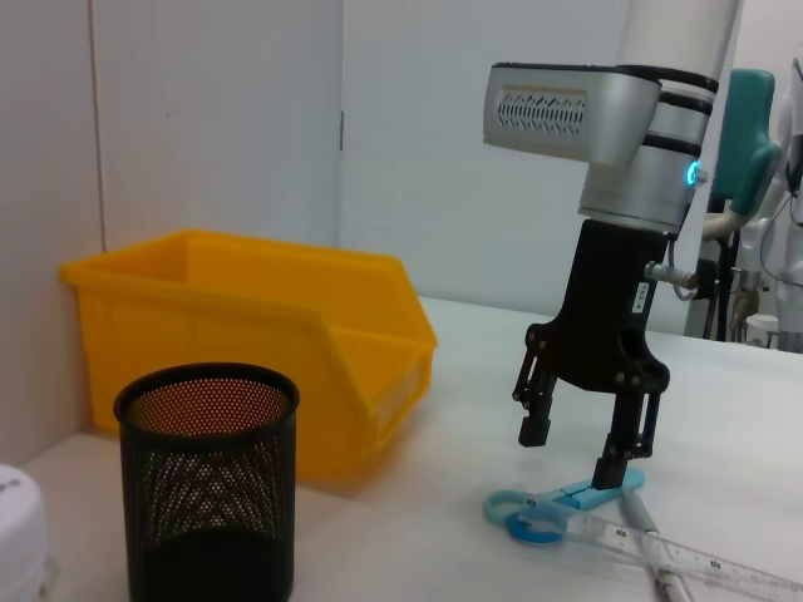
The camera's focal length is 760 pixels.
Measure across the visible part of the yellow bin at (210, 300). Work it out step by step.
True span ≈ 23.8 cm
Opposite edges: (83, 332), (429, 379)
Span in the image = √((429 - 83)² + (379 - 332)²) = 349 px
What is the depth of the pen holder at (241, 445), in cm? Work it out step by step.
True span ≈ 7.6 cm
Opposite edges: (123, 482), (294, 482)
Span in the image = 294 - 123 = 171 px
Distance from the camera = focal length · true span / span in the image = 760 · 7.6 / 171 = 33.8 cm
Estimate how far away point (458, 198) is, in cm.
86.2
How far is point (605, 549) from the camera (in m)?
0.433
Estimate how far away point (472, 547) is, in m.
0.430
